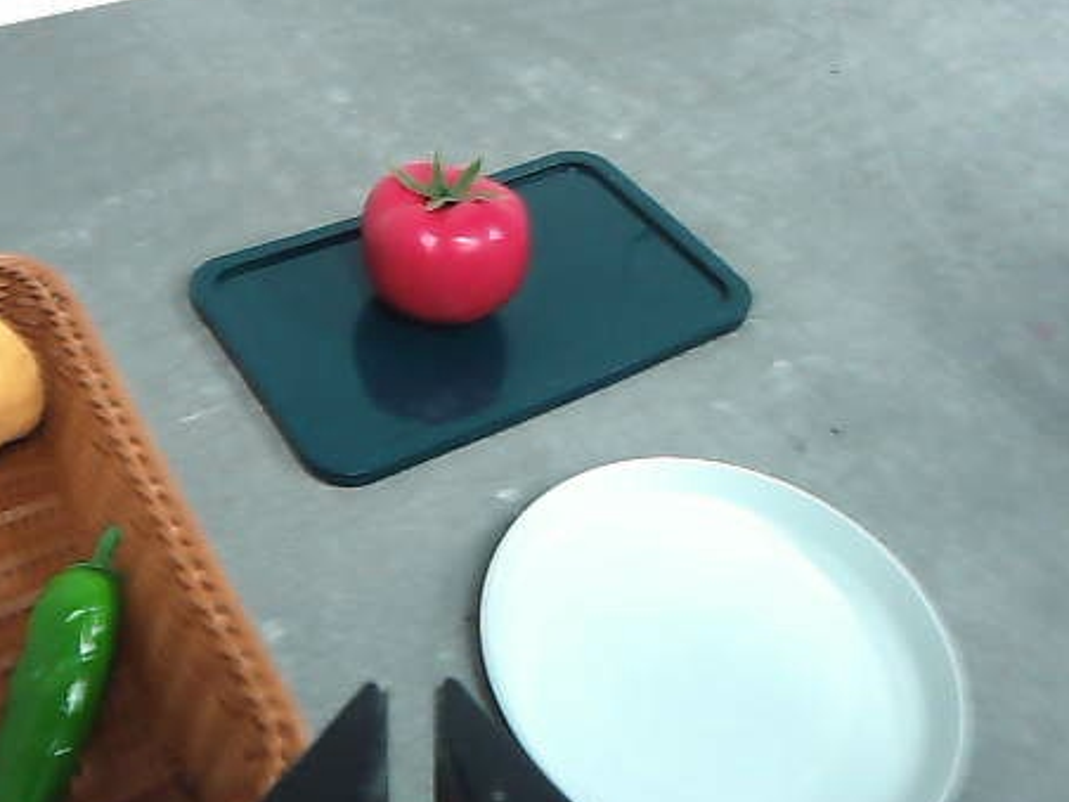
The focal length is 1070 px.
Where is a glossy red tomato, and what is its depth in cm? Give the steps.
Location: (443, 244)
Opposite edges: (363, 240), (530, 240)
Size in pixels = 530 - 363 = 167 px
Actual size ~ 8.1 cm
Distance from the camera = focal length * actual size / size in pixels = 1070 * 8.1 / 167 = 51.9 cm
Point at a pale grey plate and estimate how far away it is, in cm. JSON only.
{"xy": [724, 668], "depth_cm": 43.1}
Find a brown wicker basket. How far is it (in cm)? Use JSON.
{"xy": [183, 576], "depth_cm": 36.8}
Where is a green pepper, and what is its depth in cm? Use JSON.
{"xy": [29, 753], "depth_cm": 35.0}
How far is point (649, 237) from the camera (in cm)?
60.9
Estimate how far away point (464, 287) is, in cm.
51.2
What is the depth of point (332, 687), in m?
0.415
